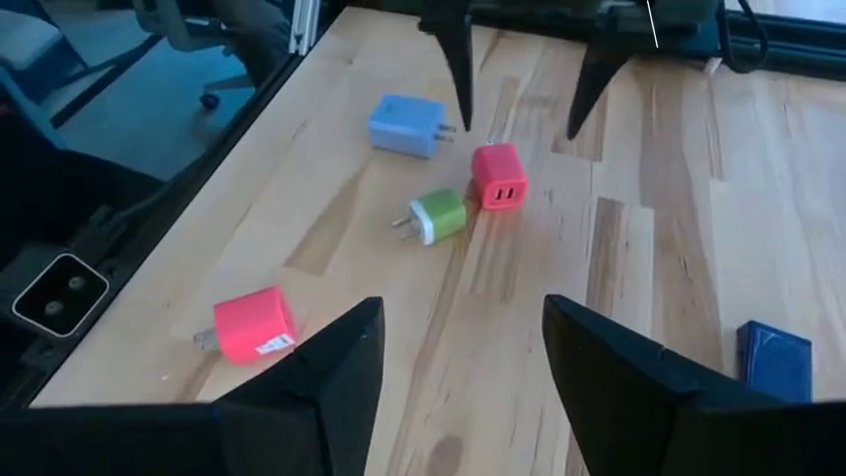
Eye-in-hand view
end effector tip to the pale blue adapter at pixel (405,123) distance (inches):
10.9
